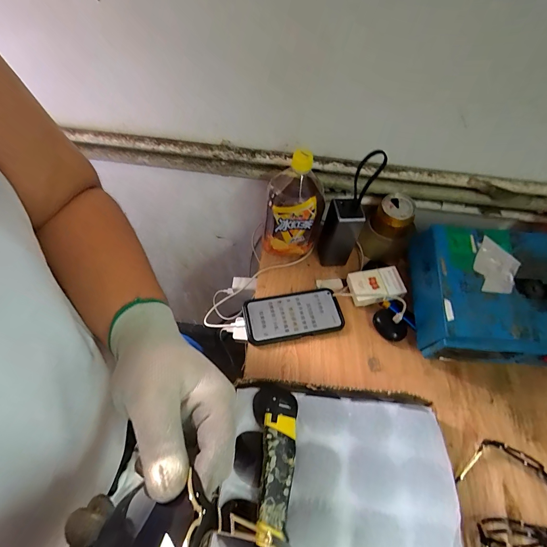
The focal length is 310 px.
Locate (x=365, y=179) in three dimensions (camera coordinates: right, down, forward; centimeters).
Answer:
(16.3, -16.7, 55.4)

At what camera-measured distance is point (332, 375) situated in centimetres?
48.6

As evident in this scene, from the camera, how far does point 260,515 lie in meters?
0.316

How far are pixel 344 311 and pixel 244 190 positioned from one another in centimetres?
32.9

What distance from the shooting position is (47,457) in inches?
8.40

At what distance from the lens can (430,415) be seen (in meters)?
0.403

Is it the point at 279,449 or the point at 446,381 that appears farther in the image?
the point at 446,381

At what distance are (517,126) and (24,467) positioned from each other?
0.724 meters

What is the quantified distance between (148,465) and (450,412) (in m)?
0.458

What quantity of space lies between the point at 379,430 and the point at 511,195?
471 millimetres

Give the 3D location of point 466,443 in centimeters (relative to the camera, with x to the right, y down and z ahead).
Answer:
(27.8, 24.5, 44.1)

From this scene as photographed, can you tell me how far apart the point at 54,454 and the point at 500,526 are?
20.05 inches

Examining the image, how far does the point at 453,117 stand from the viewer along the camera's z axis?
0.494 m

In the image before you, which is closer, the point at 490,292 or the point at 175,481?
the point at 175,481

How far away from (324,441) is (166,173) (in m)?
0.534

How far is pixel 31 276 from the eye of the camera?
22.0 centimetres

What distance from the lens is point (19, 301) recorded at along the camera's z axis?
8.20 inches

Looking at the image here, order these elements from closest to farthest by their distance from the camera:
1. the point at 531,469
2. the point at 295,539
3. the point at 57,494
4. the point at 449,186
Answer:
the point at 57,494 → the point at 295,539 → the point at 531,469 → the point at 449,186

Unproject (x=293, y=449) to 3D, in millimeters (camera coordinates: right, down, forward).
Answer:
(24, 205, 356)

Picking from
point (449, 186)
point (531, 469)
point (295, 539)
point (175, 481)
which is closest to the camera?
point (175, 481)

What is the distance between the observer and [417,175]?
0.537m

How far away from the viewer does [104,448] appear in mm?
255

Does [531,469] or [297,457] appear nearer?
[297,457]
